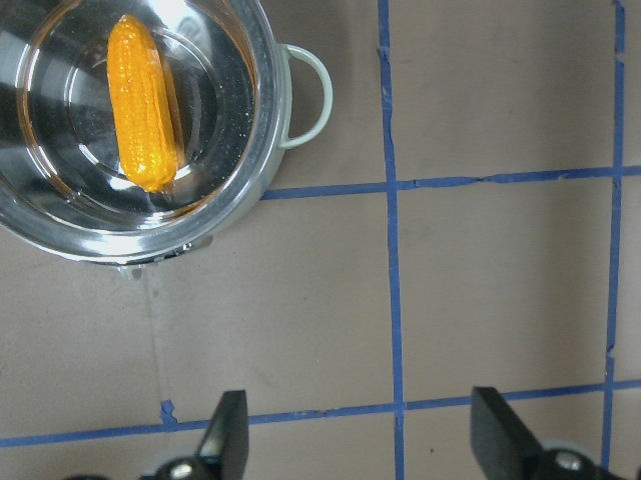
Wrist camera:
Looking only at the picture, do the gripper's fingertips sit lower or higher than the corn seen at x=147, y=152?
The gripper's fingertips are lower in the picture.
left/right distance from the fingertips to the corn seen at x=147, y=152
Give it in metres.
0.149 m to the left, approximately.
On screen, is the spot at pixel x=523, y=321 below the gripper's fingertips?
No.
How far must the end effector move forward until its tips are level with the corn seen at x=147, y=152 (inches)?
Around 8.4 in forward.
